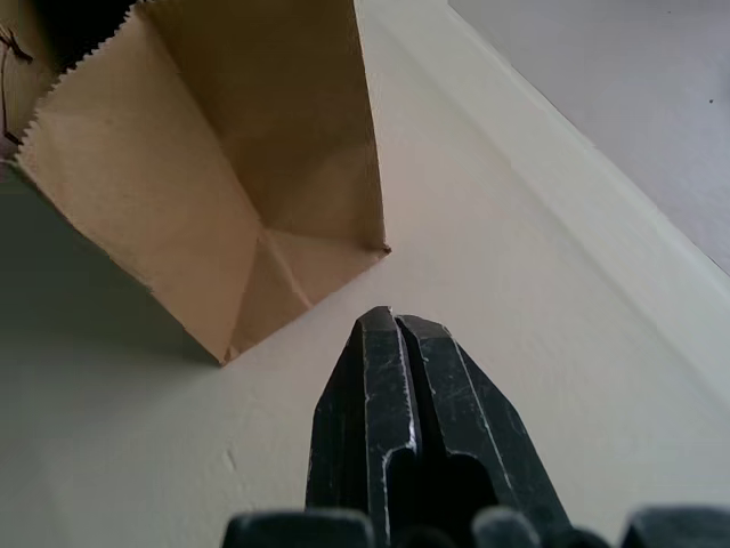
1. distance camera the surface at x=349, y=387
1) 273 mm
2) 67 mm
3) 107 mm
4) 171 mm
2)
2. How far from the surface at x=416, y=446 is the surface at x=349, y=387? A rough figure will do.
14 mm.
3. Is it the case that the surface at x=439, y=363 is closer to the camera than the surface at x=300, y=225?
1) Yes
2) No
1)
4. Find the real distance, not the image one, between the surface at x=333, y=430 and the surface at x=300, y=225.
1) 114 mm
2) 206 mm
1)
